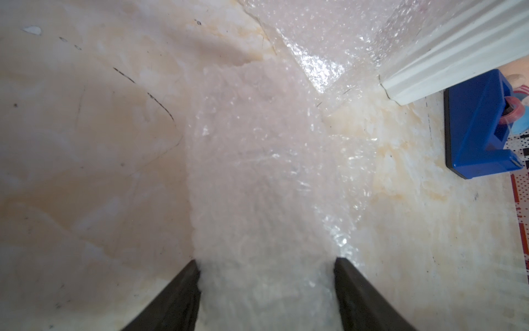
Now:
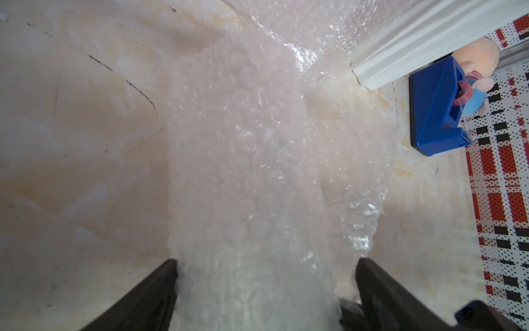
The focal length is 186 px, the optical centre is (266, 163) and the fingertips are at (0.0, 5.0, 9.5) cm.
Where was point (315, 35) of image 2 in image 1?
[342, 47]
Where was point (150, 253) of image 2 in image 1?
[158, 275]
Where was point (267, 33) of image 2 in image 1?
[291, 46]
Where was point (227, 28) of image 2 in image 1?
[251, 41]
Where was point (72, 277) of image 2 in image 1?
[78, 297]
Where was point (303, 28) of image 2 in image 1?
[330, 40]
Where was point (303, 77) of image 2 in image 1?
[328, 91]
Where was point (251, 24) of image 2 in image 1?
[275, 36]
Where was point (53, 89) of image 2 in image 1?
[77, 101]
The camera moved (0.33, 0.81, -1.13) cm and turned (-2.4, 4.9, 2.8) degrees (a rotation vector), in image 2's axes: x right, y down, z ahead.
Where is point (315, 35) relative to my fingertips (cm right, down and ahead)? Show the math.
In image 1: (342, 47)
Lens distortion: small
Without the rotation = (342, 47) rotated by (2.4, -4.9, -2.8) degrees = (320, 36)
Disparity in x = 320 − 315 = 5 px, too small to triangulate
Depth by eye ≈ 19.7 cm
Right of the camera ≈ 5.2 cm
Down from the camera ≈ -12.8 cm
From the fingertips = (right, down, depth) − fingertips = (5.2, -12.8, 19.7) − (0.0, 5.0, 9.5) = (5.2, -17.8, 10.2) cm
Would the fingertips close on that exact spot? no
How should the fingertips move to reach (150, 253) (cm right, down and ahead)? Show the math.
In image 1: (158, 275)
Lens distortion: small
Without the rotation = (158, 275) rotated by (2.4, -4.9, -2.8) degrees = (144, 276)
Disparity in y = 276 − 253 = 23 px
Pixels from centre = 276 − 163 = 113 px
Depth = (focal length × move down − pixels from centre × move ahead) / disparity = (186 × 0.81 − 113 × (-1.13)) / 23 = (150.66 − (-127.69)) / 23 = 278.35 / 23 = 12.1 cm
Right of the camera ≈ -7.6 cm
Down from the camera ≈ 5.5 cm
From the fingertips = (right, down, depth) − fingertips = (-7.6, 5.5, 12.1) − (0.0, 5.0, 9.5) = (-7.6, 0.5, 2.6) cm
Would the fingertips close on that exact spot? no
